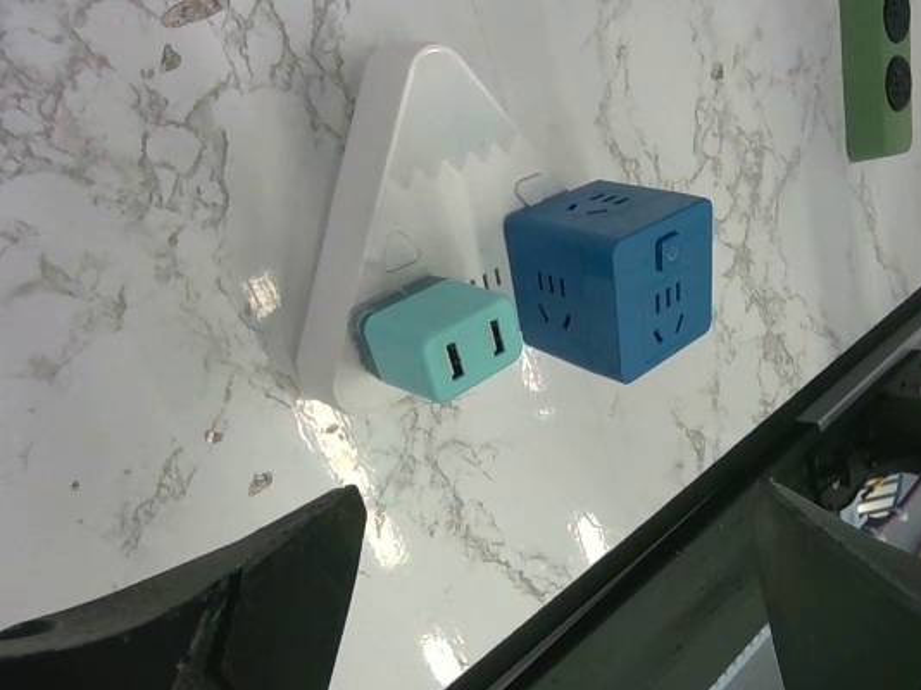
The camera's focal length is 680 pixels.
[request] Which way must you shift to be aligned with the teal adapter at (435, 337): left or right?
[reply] left
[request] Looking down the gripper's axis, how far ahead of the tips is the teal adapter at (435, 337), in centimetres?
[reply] approximately 7.1 cm
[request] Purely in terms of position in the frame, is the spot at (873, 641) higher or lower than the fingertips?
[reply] lower
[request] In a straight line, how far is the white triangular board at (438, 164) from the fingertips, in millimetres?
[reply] approximately 149 mm
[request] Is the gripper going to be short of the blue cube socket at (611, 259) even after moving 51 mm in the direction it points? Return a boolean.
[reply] true
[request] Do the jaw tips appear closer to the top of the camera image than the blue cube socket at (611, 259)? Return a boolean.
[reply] false
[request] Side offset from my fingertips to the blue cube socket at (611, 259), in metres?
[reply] right 0.019 m
